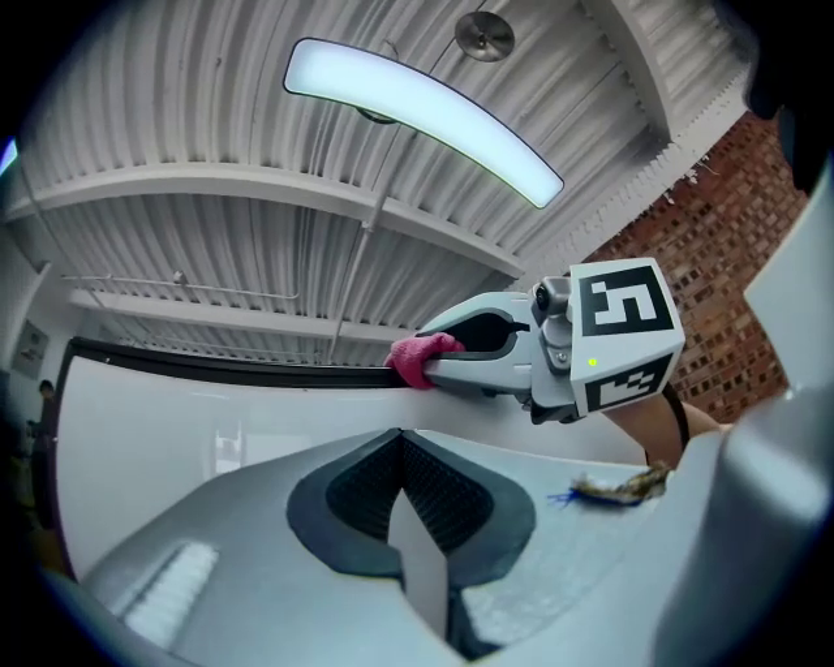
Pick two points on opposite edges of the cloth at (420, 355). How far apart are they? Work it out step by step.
Physical size ≈ 5.4 cm
Edge pixels: (401, 378), (442, 332)
Size in the image = √((442 - 401)² + (378 - 332)²) = 62 px
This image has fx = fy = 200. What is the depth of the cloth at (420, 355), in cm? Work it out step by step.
Depth = focal length · physical size / size in the image = 200 · 5.4 / 62 = 17.4 cm
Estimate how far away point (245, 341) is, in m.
2.310
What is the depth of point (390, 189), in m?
1.059
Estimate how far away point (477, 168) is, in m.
0.983
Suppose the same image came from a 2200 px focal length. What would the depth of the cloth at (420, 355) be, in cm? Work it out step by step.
Depth = focal length · physical size / size in the image = 2200 · 5.4 / 62 = 191.6 cm
